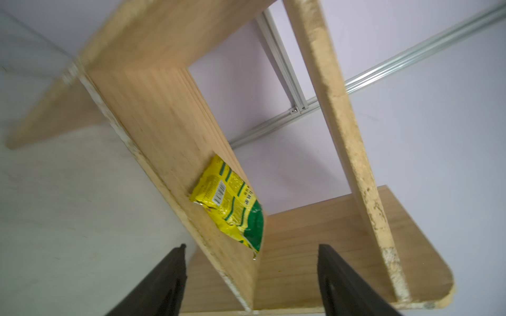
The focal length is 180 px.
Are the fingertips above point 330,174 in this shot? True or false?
false

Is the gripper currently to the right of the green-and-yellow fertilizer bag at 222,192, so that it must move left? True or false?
true

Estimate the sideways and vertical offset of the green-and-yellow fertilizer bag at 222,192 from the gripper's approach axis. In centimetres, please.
4.4 cm left, 8.0 cm down

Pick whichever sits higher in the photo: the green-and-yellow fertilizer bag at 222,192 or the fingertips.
the green-and-yellow fertilizer bag at 222,192

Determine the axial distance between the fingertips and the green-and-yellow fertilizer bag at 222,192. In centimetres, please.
15.3 cm

